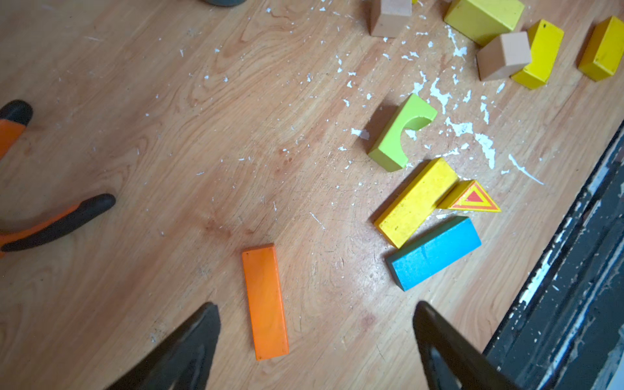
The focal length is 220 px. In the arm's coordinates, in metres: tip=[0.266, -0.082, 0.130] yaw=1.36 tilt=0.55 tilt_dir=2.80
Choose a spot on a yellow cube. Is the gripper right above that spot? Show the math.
Yellow cube: at (544, 33)
Where the gripper would land: (305, 254)
Offset right in the picture ≈ 0.253 m
Offset up in the picture ≈ 0.213 m
Picture right, in the arm's axes = (cos(yaw), sin(yaw)) = (cos(1.36), sin(1.36)) = (0.209, 0.978)
Picture up, in the arm's axes = (-sin(yaw), cos(yaw)) = (-0.978, 0.209)
Move = offset right · picture right + offset up · picture up = 0.253 · (0.209, 0.978) + 0.213 · (-0.978, 0.209) = (-0.155, 0.292) m
Target = tip + move = (0.266, -0.082) + (-0.155, 0.292) = (0.111, 0.210) m
Length of the move = √((-0.155)² + 0.292²) = 0.331 m
Lined up (within 0.02 m)? 0.331 ≥ 0.02, so no
